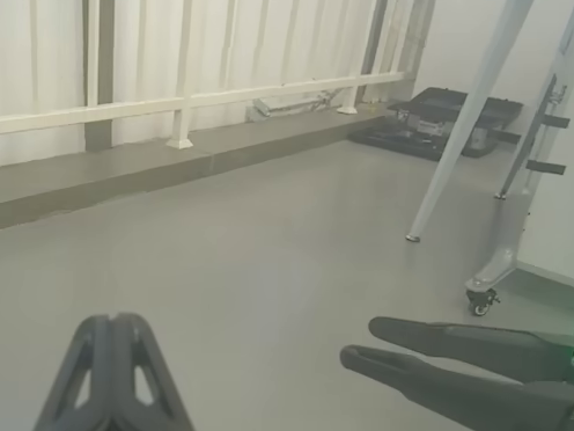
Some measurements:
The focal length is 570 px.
From where the picture was taken, the point at (221, 220) is about 1.47 meters away.
From where the picture was taken, the point at (383, 81) is about 2.57 meters away.
From where the picture was taken, the point at (7, 4) is about 1.24 meters away.
From where the picture was taken, the point at (137, 124) is about 1.75 meters away.
From where the picture was taken, the point at (446, 223) is about 1.68 meters away.
From where the picture was taken, the point at (573, 129) is about 1.25 meters away.
